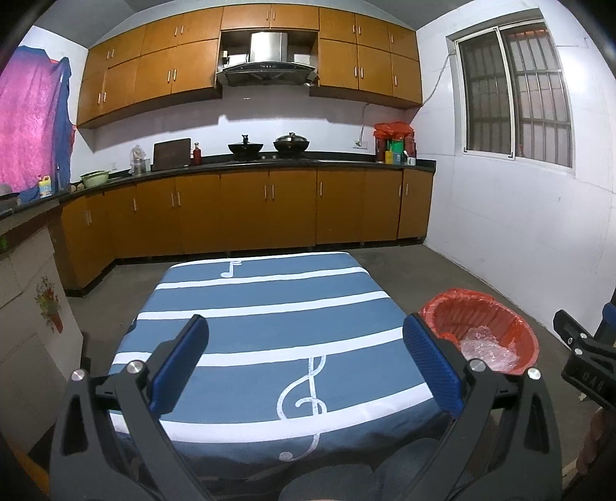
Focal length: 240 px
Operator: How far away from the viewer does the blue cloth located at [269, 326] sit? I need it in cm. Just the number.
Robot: 37.9
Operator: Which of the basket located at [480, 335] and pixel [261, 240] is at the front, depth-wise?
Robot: basket located at [480, 335]
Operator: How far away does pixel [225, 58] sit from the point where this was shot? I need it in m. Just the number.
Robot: 1.596
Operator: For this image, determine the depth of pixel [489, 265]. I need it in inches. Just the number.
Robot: 53.6
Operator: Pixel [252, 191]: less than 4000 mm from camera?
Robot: yes
